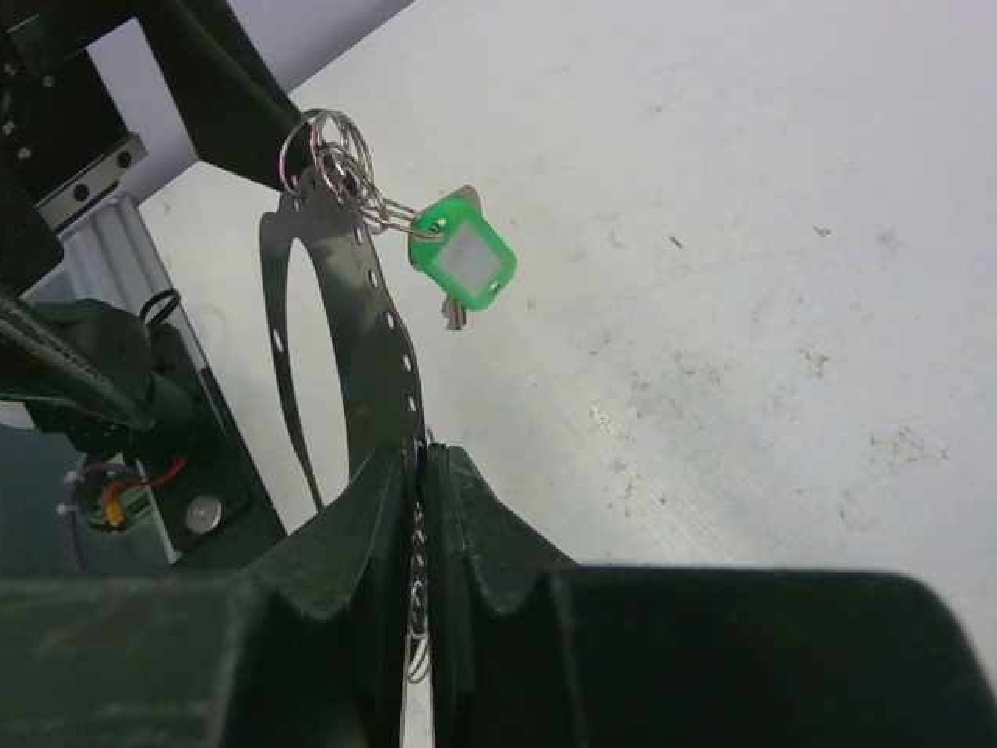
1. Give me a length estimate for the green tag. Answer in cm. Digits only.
3
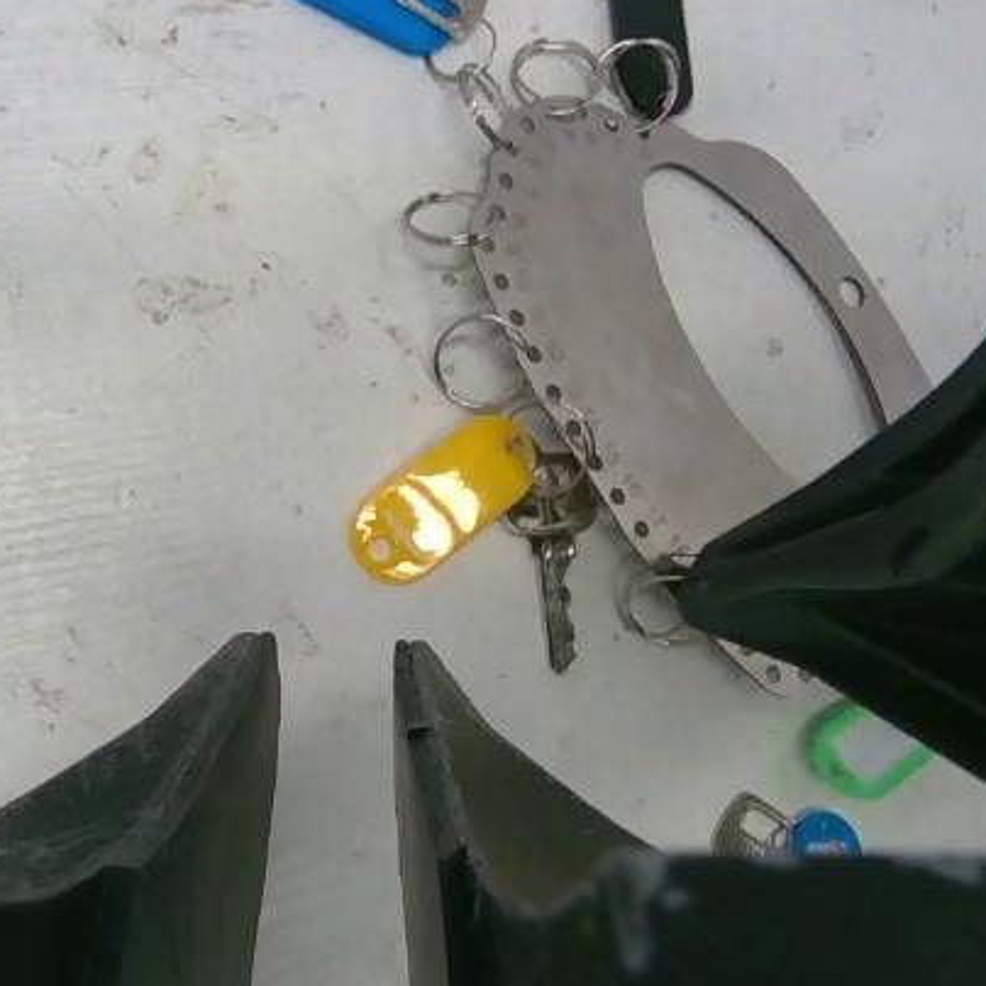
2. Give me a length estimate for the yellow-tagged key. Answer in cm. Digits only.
5
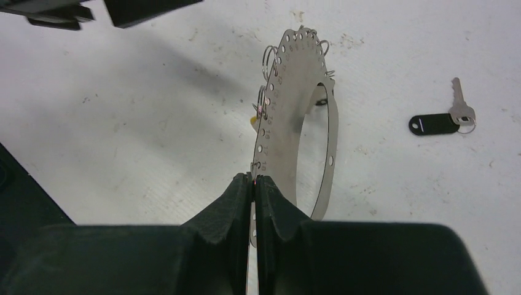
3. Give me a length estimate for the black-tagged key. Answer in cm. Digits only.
4
